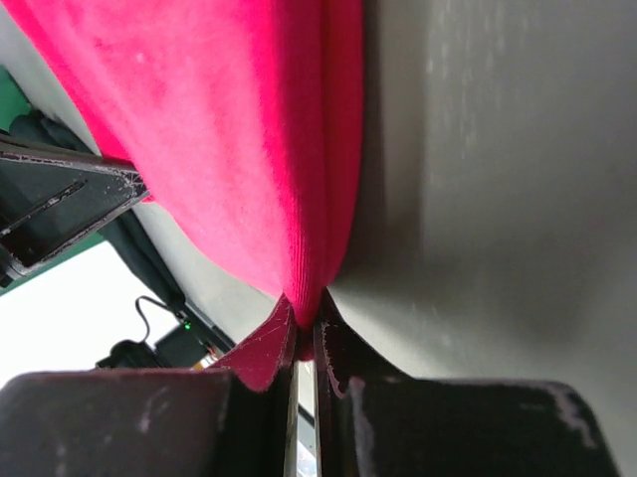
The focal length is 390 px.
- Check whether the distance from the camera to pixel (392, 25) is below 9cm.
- yep
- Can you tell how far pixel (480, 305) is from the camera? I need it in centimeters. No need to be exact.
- 9cm.
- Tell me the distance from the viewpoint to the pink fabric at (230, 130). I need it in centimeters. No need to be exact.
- 11cm or so.
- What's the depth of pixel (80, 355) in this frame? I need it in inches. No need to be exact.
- Pixel (80, 355) sits about 31in away.
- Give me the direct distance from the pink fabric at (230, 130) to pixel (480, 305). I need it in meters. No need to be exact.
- Around 0.08m, point to point.
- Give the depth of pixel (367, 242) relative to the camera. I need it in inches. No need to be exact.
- 4in or so.
